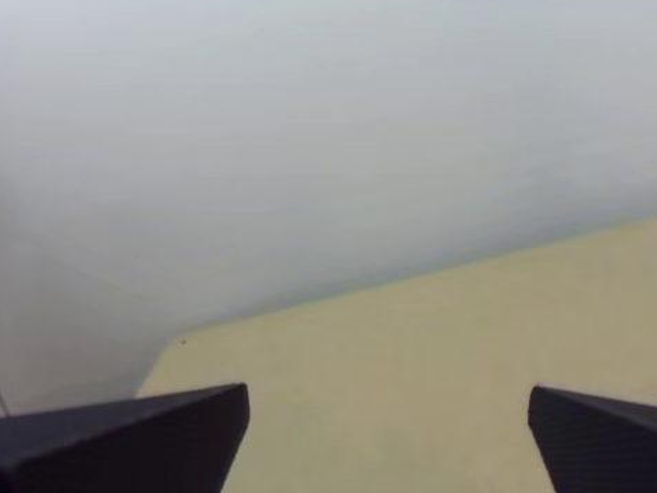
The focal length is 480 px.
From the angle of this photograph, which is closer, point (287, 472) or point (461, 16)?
point (287, 472)

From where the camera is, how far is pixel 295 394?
346 millimetres

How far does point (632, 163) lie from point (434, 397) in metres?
0.492

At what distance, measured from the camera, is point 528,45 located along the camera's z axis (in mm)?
526

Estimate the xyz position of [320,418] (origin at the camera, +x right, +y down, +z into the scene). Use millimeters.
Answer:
(-7, 115, 310)

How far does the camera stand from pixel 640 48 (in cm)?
52.1

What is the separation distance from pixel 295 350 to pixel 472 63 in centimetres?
39.0

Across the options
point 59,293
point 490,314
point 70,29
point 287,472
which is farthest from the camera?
point 59,293

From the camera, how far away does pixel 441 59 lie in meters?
0.534

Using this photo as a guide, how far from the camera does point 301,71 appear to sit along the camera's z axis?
538 millimetres

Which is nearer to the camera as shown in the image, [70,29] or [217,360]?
[217,360]

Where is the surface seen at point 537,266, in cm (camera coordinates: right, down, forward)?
(20.8, 1.9, 44.7)

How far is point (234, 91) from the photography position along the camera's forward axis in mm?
544

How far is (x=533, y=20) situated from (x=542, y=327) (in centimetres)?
40.4

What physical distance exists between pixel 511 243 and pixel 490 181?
8.8 centimetres

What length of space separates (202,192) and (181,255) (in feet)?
0.281

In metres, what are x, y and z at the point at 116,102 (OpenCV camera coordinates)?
(-0.269, -0.181, 0.544)

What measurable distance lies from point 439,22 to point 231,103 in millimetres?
263

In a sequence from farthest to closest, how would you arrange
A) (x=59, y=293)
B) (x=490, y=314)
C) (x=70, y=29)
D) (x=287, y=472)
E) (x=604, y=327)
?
1. (x=59, y=293)
2. (x=70, y=29)
3. (x=490, y=314)
4. (x=604, y=327)
5. (x=287, y=472)

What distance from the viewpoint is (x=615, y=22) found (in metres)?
0.513

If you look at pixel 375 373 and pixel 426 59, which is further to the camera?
pixel 426 59

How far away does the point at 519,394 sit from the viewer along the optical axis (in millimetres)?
281

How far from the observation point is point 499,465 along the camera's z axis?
8.80 inches
